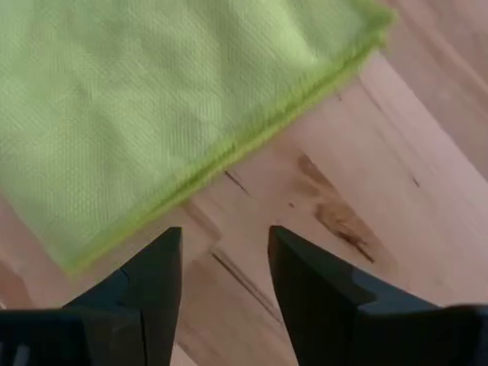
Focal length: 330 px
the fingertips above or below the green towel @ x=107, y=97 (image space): below
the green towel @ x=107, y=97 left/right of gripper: left
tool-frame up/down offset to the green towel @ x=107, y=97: up: 0.043 meters
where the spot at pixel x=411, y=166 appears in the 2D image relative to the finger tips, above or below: above
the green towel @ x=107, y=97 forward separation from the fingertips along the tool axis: 0.033 meters
